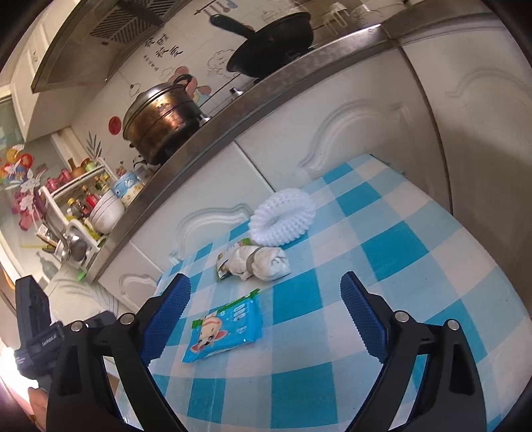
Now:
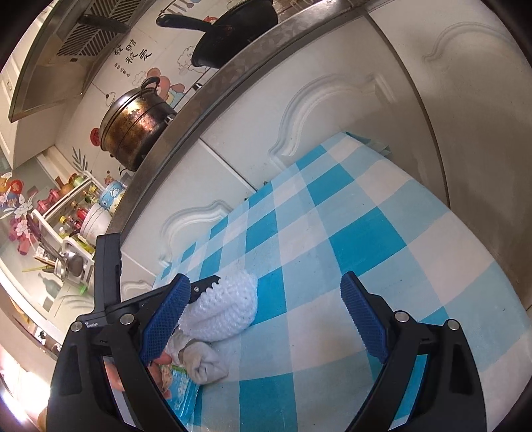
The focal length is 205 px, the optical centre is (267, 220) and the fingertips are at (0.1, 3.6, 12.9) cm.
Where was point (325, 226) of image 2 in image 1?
[357, 234]
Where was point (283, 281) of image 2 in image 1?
[317, 281]
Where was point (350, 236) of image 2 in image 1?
[380, 243]
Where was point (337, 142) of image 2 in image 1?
[363, 162]
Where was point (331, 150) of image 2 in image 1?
[357, 168]
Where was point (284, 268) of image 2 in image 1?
[318, 269]
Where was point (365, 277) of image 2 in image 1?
[394, 278]
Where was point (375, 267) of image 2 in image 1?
[403, 269]
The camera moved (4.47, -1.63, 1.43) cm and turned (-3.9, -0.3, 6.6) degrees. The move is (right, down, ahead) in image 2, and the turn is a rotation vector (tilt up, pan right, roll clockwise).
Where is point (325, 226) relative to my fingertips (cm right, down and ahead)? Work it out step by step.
In image 1: (357, 234)
Lens distortion: too large to triangulate
Depth by eye: about 20.4 cm
Right of the camera: about 5.9 cm
Down from the camera: about 0.7 cm
Offset = (right, down, depth) - fingertips = (5.9, 0.7, 20.4) - (0.1, 3.6, 12.9) = (5.8, -2.9, 7.5) cm
Between the fingers? no
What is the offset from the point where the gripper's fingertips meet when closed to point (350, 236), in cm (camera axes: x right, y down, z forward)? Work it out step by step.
In image 1: (380, 243)
Lens distortion: too large to triangulate
Depth by eye: about 17.4 cm
Right of the camera: about 7.5 cm
Down from the camera: about 1.5 cm
Offset = (right, down, depth) - fingertips = (7.5, 1.5, 17.4) - (0.1, 3.6, 12.9) = (7.4, -2.1, 4.5) cm
Between the fingers? no
